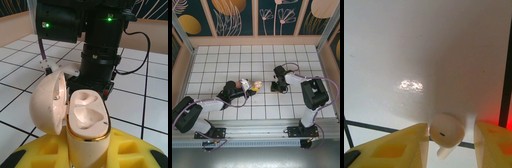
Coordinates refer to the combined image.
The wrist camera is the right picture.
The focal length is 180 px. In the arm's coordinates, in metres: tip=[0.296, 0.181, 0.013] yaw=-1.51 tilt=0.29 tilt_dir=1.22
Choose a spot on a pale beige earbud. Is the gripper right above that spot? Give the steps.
Pale beige earbud: pixel (447, 130)
Where the gripper would land: (451, 131)
Error right in the picture ≈ 0.000 m
Error up in the picture ≈ 0.006 m
Picture right, in the arm's axes = (cos(yaw), sin(yaw)) = (cos(-1.51), sin(-1.51)) = (0.061, -0.998)
Picture up, in the arm's axes = (-sin(yaw), cos(yaw)) = (0.998, 0.061)
Move = error right * picture right + error up * picture up = 0.000 * (0.061, -0.998) + 0.006 * (0.998, 0.061) = (0.006, 0.000) m
New position = tip + move = (0.296, 0.181) + (0.006, 0.000) = (0.302, 0.181) m
Length of the move = sqrt(0.006^2 + 0.000^2) = 0.006 m
Lined up (within 0.02 m)? 0.006 < 0.02, so yes
